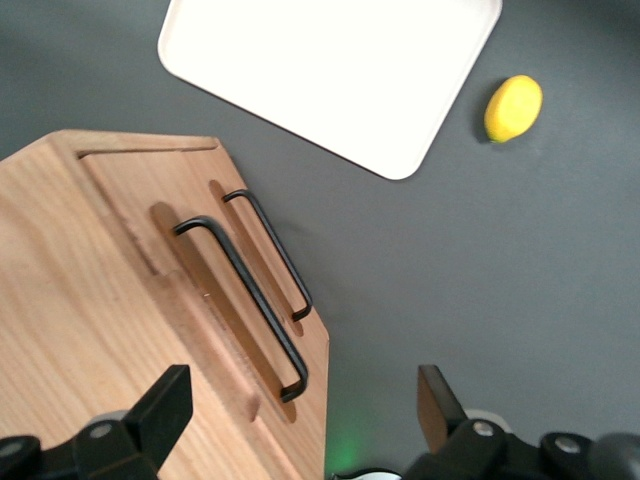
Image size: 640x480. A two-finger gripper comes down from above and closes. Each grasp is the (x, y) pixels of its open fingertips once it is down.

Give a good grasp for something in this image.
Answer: [[479, 97], [535, 123]]

